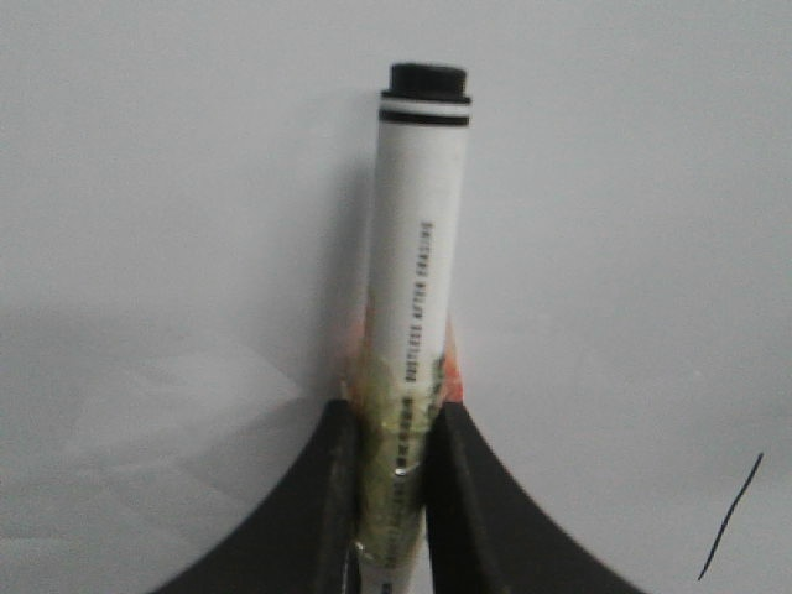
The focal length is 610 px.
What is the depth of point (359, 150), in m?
0.113
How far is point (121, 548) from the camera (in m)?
0.133
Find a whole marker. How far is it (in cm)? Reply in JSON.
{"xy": [425, 108], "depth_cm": 8.8}
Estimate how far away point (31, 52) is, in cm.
9.2
